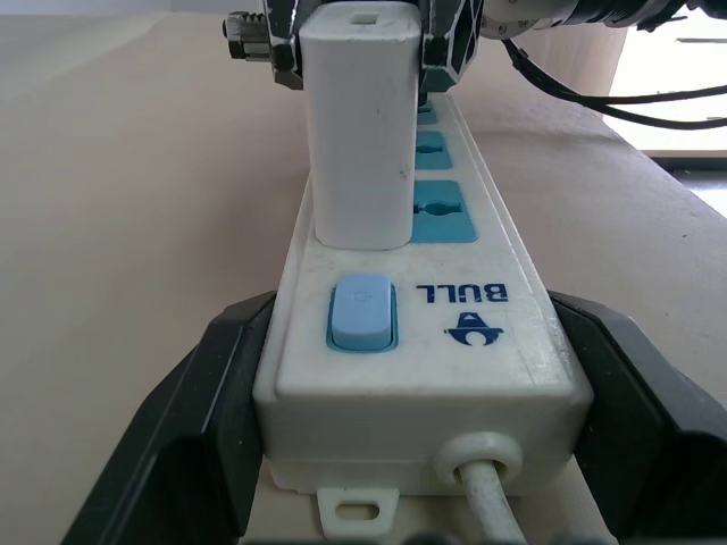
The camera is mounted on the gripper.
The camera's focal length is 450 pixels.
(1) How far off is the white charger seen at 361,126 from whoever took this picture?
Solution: 8.6 cm.
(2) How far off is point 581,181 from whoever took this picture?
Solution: 21.0 cm.
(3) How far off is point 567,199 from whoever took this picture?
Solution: 19.5 cm.
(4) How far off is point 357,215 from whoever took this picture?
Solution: 9.8 cm.
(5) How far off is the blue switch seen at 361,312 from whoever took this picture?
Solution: 8.3 cm.
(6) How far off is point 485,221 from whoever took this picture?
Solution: 11.4 cm.
